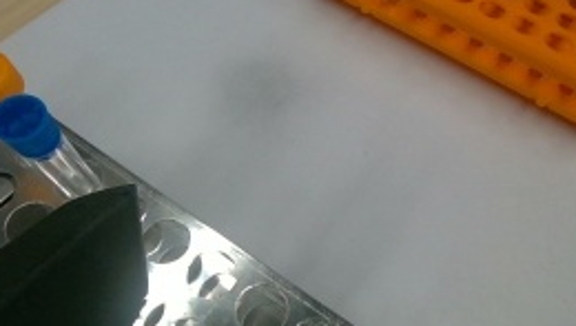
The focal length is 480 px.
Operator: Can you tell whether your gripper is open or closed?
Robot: Not clear from this view
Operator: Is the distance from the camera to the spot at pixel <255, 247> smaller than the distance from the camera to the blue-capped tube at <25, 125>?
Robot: No
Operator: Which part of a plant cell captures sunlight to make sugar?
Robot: The chloroplast
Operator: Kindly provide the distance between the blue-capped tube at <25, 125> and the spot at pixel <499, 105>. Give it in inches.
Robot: 10.9 inches
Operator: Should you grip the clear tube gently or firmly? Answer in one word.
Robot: Gently
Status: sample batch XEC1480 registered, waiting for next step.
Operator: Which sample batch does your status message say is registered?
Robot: XEC1480
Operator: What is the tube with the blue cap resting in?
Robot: The blue-capped tube is in the shiny metal rack with round holes.
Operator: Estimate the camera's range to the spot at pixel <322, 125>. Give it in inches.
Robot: 12.0 inches
